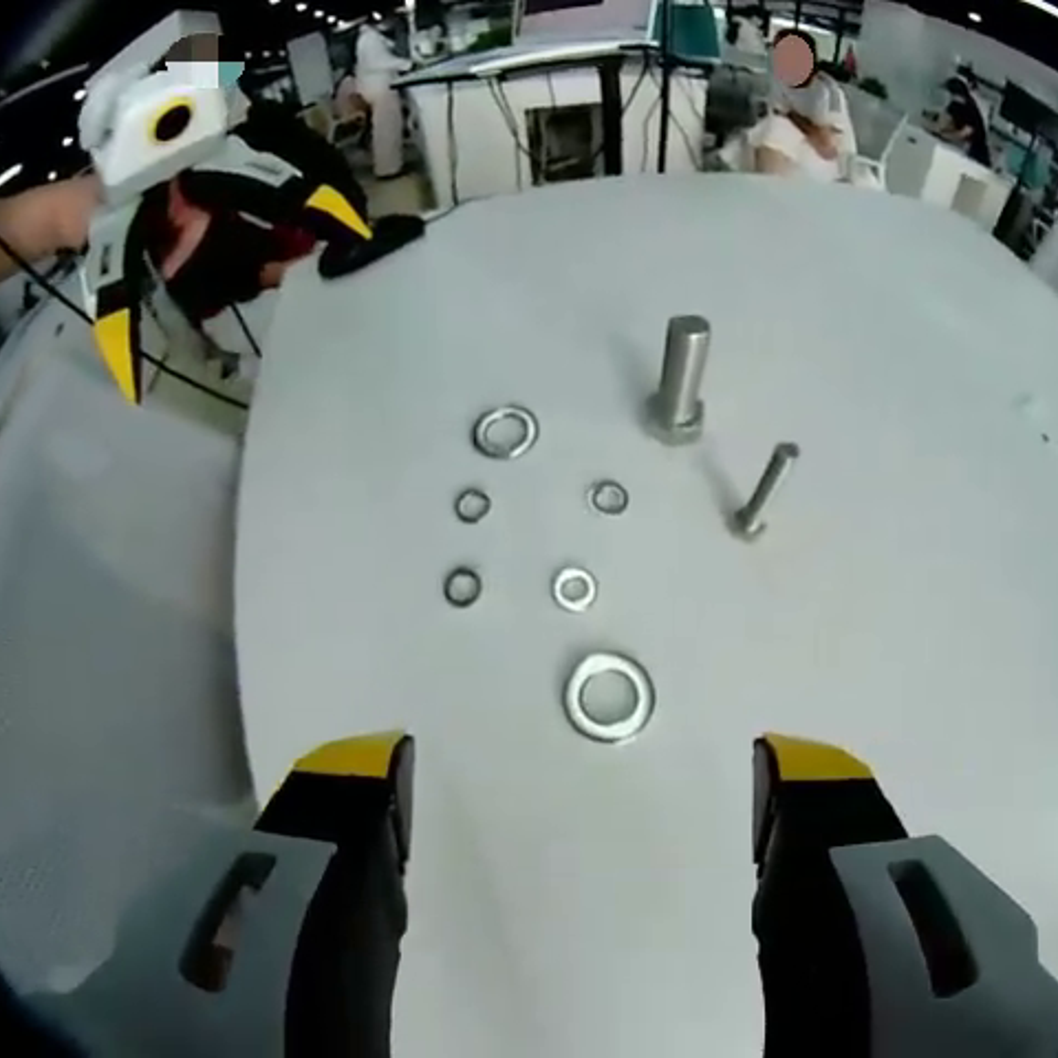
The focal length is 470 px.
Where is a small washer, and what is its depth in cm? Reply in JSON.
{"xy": [512, 413], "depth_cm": 24.9}
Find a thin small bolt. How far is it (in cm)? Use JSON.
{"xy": [748, 523], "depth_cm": 19.7}
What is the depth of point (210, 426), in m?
0.245
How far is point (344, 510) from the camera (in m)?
0.228
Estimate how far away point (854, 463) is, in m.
0.221
